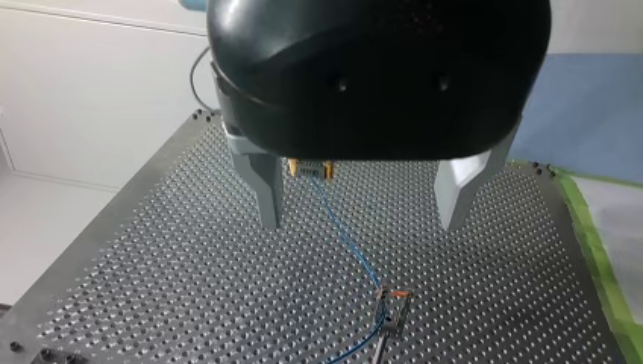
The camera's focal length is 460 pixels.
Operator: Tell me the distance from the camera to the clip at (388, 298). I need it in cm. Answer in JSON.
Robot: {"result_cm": 45.4}
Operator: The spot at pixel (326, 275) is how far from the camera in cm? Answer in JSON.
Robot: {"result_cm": 68.2}
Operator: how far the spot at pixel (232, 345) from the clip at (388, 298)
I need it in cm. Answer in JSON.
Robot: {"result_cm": 22.5}
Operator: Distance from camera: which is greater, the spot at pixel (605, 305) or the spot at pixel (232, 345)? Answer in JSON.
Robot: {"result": "spot at pixel (605, 305)"}
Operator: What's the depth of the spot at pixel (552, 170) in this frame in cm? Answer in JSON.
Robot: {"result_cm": 101.6}
